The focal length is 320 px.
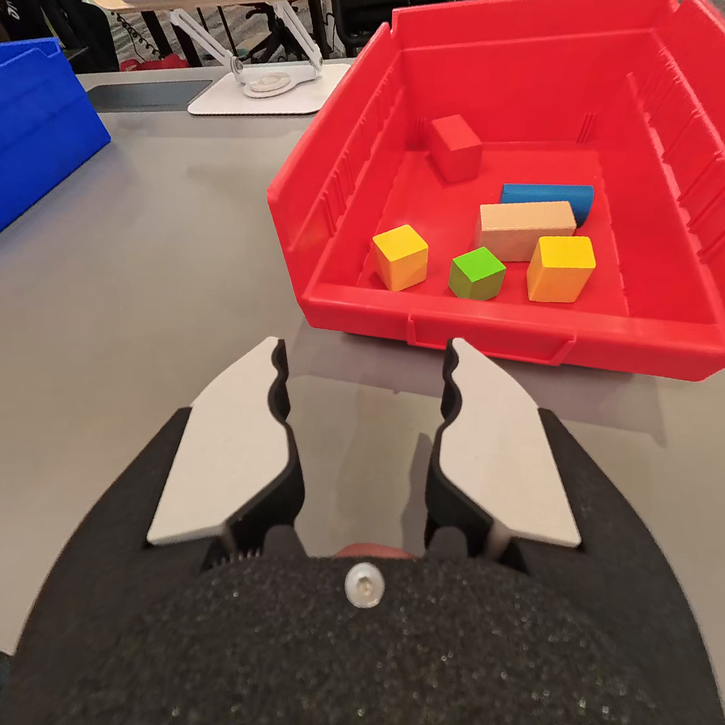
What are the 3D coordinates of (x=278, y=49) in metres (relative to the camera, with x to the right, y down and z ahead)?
(-0.644, -2.405, 2.478)

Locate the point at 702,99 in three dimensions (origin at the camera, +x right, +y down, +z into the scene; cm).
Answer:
(19.7, -15.2, 18.2)

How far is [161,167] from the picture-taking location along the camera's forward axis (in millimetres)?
402

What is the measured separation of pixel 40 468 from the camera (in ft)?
0.664

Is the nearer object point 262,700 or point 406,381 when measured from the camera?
point 262,700

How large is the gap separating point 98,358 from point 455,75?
39.4 cm

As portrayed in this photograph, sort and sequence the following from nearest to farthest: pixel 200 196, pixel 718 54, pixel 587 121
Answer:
pixel 718 54 < pixel 587 121 < pixel 200 196

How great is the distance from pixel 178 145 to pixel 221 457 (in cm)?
51.8

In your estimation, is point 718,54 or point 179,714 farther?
point 718,54

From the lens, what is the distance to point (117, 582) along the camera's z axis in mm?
54

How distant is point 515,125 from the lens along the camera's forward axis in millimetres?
314

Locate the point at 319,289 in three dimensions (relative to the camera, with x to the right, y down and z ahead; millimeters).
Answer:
(-24, -42, 181)

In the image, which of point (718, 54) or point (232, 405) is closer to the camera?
point (232, 405)

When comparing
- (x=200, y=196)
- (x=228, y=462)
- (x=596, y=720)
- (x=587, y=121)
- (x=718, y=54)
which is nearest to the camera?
(x=596, y=720)

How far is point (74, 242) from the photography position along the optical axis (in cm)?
33.7

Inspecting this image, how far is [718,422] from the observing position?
0.541 ft

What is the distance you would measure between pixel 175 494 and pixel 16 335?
326mm

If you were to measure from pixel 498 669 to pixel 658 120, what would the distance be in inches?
12.98

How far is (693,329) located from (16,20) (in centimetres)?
201.0

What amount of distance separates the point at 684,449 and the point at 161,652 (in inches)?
8.85

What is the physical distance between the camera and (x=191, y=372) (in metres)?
0.229

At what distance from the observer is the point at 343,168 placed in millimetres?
210

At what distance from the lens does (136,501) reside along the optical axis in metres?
0.066
